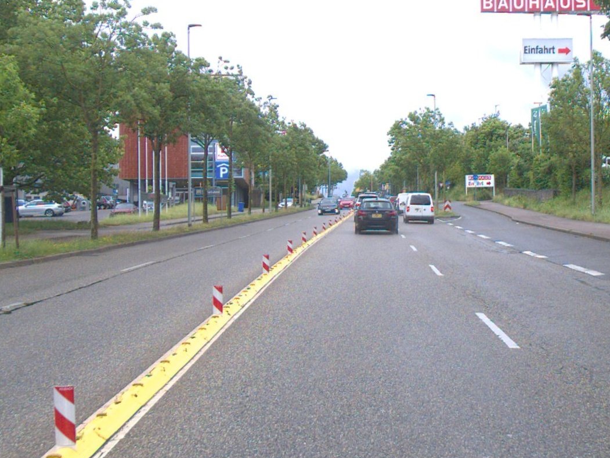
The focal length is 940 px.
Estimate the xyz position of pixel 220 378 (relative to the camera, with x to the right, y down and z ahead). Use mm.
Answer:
(-716, 1204, 8078)

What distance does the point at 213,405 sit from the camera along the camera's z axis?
705 centimetres

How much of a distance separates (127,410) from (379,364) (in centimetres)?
285

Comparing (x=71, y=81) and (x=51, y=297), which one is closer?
(x=51, y=297)

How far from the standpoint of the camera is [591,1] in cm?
1493

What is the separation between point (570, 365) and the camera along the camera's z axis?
345 inches

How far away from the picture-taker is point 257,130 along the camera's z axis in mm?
63427

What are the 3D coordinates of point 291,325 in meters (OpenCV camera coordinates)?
(-0.16, 1.11, 11.32)

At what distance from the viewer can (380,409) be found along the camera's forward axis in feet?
22.9

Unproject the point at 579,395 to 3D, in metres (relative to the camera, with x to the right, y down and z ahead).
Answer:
(2.20, 1.27, 7.45)

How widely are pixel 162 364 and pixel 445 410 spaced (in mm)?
2543

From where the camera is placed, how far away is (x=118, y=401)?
23.2ft

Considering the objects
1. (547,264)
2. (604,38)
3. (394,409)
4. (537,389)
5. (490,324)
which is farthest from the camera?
(547,264)

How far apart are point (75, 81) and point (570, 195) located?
4482cm

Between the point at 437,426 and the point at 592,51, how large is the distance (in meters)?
48.5

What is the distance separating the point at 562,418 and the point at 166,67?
115 ft

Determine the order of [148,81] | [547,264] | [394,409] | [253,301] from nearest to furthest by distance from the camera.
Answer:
1. [394,409]
2. [253,301]
3. [547,264]
4. [148,81]

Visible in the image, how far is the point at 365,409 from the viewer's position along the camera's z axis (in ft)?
22.7

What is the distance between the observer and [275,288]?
51.6 ft

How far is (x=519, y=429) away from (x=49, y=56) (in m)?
27.5

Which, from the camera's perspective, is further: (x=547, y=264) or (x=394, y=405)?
(x=547, y=264)

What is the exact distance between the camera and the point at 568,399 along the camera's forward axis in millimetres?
7305

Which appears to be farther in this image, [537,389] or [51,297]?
[51,297]
